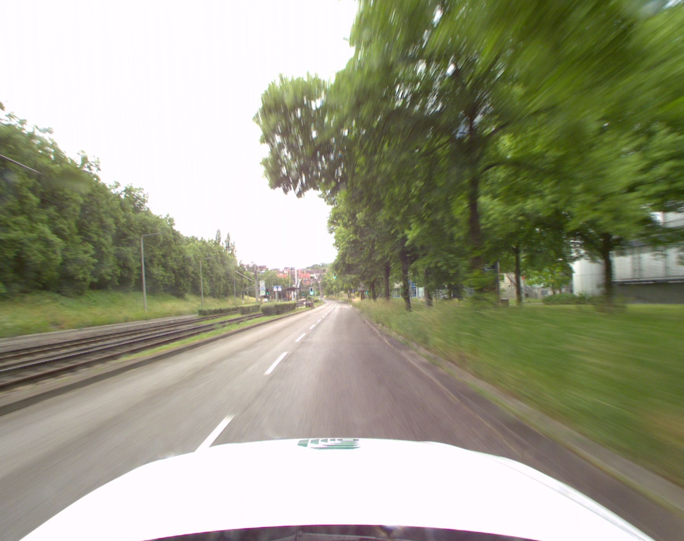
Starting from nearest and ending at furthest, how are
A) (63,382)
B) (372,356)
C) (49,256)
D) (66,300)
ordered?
(63,382) < (372,356) < (49,256) < (66,300)

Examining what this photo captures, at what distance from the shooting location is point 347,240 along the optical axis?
2378cm

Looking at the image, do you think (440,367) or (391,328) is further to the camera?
(391,328)

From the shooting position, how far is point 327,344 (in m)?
12.9

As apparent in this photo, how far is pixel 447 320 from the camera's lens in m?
8.47

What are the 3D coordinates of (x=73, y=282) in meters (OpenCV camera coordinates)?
(-27.44, 1.27, 37.15)

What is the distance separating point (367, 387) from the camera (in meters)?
6.55

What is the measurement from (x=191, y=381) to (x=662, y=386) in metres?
7.00

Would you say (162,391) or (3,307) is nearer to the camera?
(162,391)

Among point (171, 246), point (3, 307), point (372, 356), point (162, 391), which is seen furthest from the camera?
point (171, 246)

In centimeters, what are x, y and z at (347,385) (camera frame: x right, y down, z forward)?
(9, 210, 685)

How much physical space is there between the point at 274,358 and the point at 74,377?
14.7 feet

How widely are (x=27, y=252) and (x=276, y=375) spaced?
1287 inches

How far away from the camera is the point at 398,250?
16905 millimetres

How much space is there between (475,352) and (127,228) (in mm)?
56122

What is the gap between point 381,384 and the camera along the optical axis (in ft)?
22.4

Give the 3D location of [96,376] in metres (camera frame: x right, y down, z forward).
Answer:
(-4.88, 2.07, 7.13)

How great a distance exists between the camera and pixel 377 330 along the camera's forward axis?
1761cm

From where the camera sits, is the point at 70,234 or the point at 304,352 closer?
the point at 304,352

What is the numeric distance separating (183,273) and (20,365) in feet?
215

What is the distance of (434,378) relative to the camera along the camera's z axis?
22.3 feet

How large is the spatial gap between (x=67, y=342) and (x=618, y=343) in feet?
66.4

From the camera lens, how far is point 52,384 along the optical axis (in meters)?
6.79
